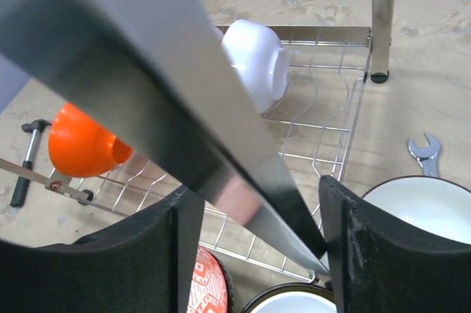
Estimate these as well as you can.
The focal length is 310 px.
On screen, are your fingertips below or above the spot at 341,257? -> The fingertips appear above the spot at 341,257 in the photo.
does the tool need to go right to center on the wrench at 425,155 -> yes
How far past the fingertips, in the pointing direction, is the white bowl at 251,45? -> Approx. 20.2 cm.
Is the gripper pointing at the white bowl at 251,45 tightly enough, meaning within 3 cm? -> no
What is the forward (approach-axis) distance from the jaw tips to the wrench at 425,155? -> Around 12.5 cm forward.
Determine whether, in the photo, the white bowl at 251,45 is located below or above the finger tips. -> In the photo, the white bowl at 251,45 is above the finger tips.
